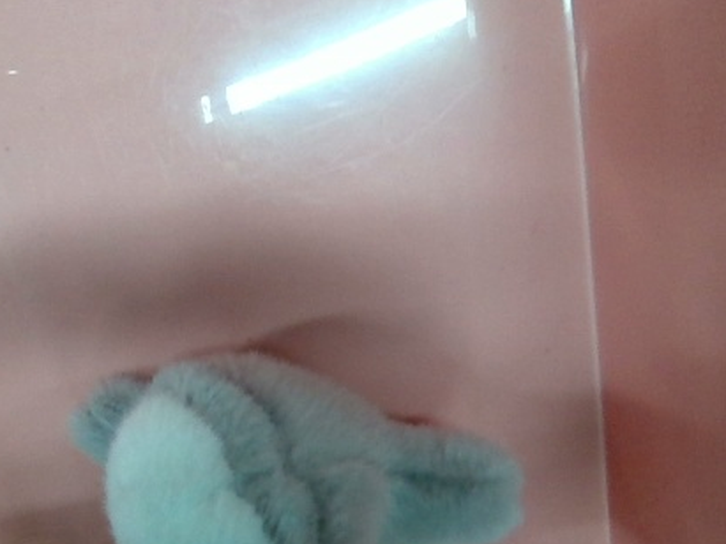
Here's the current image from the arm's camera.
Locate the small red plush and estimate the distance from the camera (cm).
There isn't a small red plush in this view.
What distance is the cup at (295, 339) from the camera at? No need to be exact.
I'd need a view that shows the cup, and this one doesn't.
how far away is the spot at pixel (25, 500) from the camera in this shot
No need to be exact.
18 centimetres
Which is nearer to the camera, would you say: the spot at pixel (543, 283) or the plush at (239, 504)?
the plush at (239, 504)
